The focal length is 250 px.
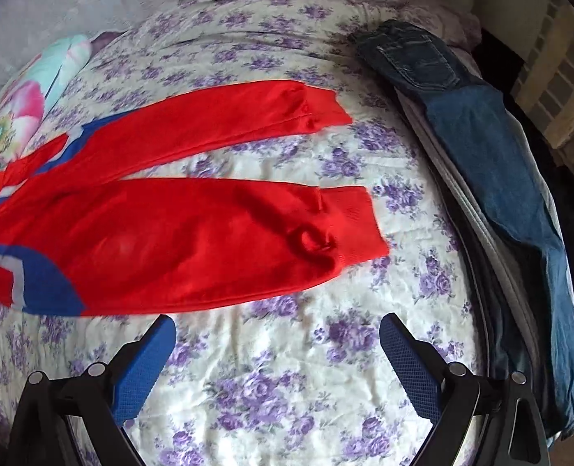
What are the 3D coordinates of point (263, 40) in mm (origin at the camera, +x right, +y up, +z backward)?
(-41, 360, -372)

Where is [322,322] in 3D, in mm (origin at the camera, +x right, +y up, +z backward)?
(30, -75, -203)

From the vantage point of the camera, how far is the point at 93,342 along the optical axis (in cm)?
17.5

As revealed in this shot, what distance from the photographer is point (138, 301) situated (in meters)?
0.190

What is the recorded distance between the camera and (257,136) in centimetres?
28.6

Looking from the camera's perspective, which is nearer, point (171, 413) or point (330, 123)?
point (171, 413)

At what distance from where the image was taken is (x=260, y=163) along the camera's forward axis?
0.273m

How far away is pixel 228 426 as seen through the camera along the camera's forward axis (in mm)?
159

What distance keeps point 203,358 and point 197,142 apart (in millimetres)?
234

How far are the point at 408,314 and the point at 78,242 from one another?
1.133ft

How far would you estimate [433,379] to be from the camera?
2.45 inches

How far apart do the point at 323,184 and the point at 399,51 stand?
27.4 cm

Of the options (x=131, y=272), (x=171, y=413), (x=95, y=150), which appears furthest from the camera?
(x=95, y=150)

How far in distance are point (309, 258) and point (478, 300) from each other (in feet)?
0.630

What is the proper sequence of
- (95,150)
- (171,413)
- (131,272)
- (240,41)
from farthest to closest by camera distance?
(240,41) > (95,150) > (131,272) > (171,413)

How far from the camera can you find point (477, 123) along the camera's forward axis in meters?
0.248

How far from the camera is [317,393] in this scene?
0.174 m

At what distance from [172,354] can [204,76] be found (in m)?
0.417

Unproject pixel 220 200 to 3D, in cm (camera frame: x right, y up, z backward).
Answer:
(-6.5, 3.1, -23.9)

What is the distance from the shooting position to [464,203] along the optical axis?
0.235m

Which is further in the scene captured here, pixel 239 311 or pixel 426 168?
pixel 426 168

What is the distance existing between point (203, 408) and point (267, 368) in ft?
0.220

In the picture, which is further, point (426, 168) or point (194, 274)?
point (426, 168)
